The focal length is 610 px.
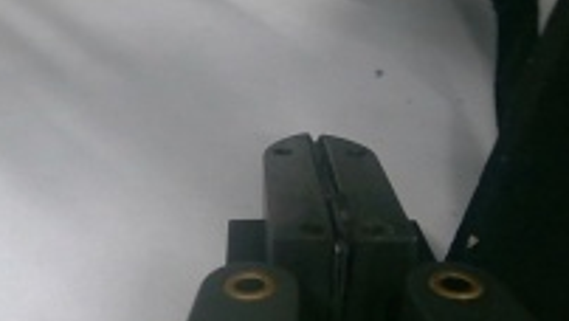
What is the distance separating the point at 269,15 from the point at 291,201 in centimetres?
7.9

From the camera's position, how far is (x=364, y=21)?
15.0cm

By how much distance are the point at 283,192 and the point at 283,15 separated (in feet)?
0.253

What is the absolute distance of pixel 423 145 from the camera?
0.132 meters

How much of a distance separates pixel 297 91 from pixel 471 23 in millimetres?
50

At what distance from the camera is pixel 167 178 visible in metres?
0.123

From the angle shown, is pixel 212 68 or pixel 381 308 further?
pixel 212 68

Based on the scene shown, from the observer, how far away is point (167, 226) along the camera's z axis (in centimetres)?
11.8

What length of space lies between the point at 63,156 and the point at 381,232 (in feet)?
0.251

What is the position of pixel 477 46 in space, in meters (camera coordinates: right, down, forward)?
(0.046, -0.028, 0.149)

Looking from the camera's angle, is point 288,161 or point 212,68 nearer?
point 288,161

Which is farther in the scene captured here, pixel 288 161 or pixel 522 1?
pixel 522 1

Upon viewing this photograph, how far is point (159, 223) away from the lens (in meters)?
0.118

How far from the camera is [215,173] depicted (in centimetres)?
12.5

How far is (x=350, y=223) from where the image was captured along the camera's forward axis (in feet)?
0.249

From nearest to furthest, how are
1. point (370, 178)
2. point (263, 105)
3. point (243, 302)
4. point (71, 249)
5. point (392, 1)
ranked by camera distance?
point (243, 302), point (370, 178), point (71, 249), point (263, 105), point (392, 1)

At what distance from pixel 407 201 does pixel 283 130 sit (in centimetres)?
3.0

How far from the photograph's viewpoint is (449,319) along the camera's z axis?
0.204 ft

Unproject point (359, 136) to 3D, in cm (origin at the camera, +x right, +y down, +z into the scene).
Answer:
(1.6, -0.5, 13.2)

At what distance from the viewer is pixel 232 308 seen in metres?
0.064

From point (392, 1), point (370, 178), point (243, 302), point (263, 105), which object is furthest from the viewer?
point (392, 1)

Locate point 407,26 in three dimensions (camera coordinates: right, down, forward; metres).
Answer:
(0.030, -0.033, 0.150)

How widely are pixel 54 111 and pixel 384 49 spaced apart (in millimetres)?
76
